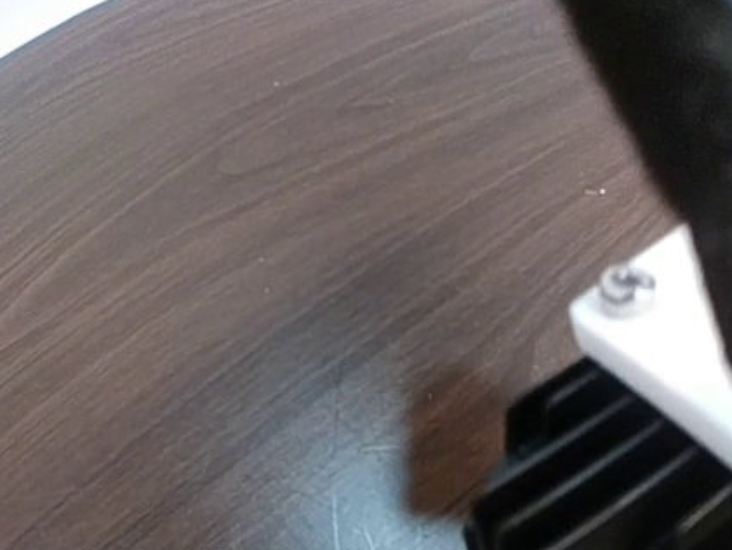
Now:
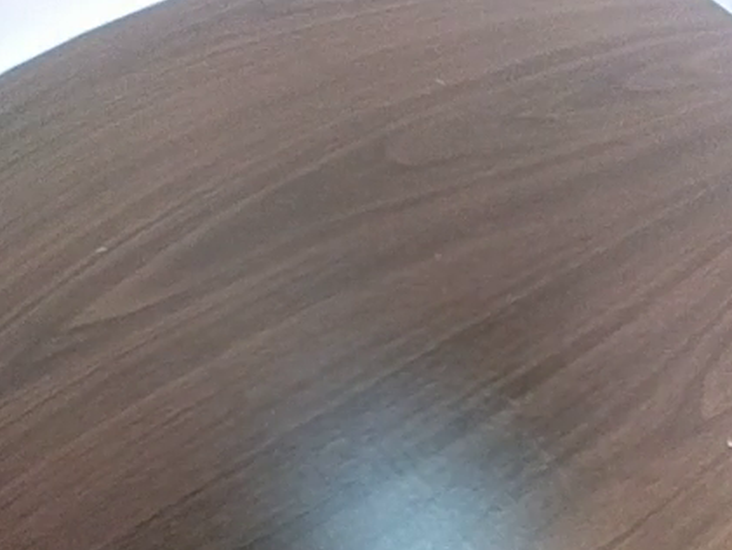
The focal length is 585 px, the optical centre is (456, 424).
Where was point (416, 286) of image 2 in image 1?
[240, 291]
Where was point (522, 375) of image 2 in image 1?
[339, 362]
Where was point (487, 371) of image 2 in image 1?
[305, 363]
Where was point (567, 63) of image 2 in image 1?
[408, 44]
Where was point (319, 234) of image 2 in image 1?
[154, 254]
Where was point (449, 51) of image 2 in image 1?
[288, 51]
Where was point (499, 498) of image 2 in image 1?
[318, 482]
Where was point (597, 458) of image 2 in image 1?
[414, 435]
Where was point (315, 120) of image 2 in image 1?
[156, 144]
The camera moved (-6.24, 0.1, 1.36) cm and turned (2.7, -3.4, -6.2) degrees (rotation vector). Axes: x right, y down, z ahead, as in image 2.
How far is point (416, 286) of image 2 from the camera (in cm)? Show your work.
Same point in image 1: (240, 291)
Lens distortion: too large to triangulate
Estimated depth ≈ 25.6 cm
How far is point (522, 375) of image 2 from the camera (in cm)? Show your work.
Same point in image 1: (339, 362)
Lens distortion: small
Without the rotation = (339, 362) rotated by (-2.7, 3.4, 6.2) degrees = (381, 380)
Shift in x = 381 - 522 = -141 px
Pixels from centre = 381 - 456 = -75 px
Depth = (focal length × move right - pixels from centre × move ahead) / shift = (585 × (-6.24) - (-75) × 1.36) / (-141) = (-3650.4 - (-102)) / (-141) = -3548.4 / (-141) = 25.2 cm
